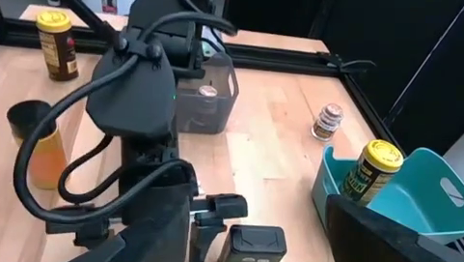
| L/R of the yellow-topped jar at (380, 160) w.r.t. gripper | right |
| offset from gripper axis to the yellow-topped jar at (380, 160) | 183 mm right and 91 mm down |
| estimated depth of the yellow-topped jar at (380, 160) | 389 mm |
